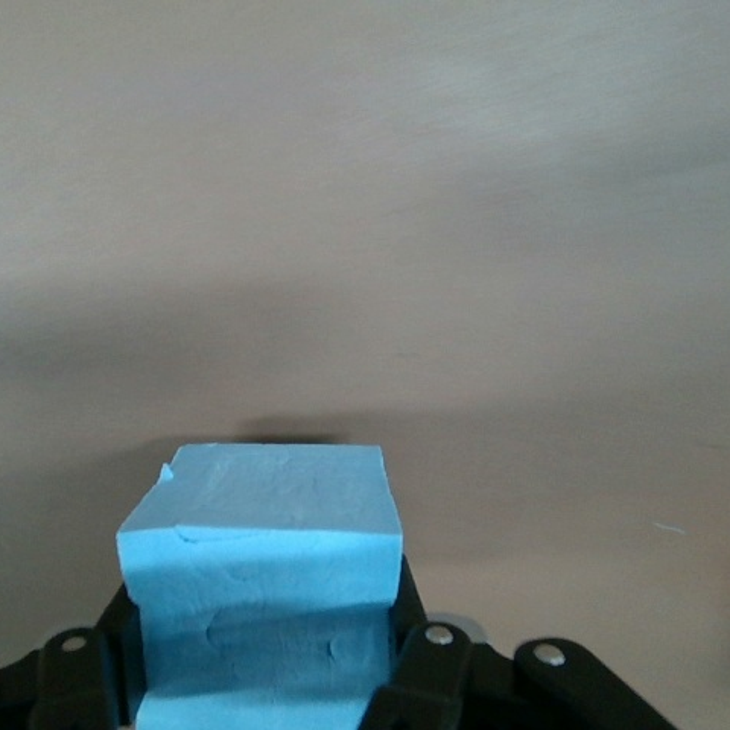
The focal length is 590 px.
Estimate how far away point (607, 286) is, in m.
0.20
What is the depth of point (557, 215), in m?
0.19
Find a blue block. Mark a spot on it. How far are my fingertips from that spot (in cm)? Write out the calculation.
Where the fingertips would meet: at (272, 581), depth ≈ 16.4 cm
Blue block: at (262, 551), depth ≈ 13.0 cm
Forward = object depth - fingertip depth = 13.0 - 16.4 = -3.4 cm
Right of the fingertips ≈ 0.0 cm
Down from the fingertips ≈ -1.9 cm
Straight-line distance = √(forward² + right² + down²) = √((-3.4)² + 0.0² + (-1.9)²) = 3.9 cm
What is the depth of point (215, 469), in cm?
16.4
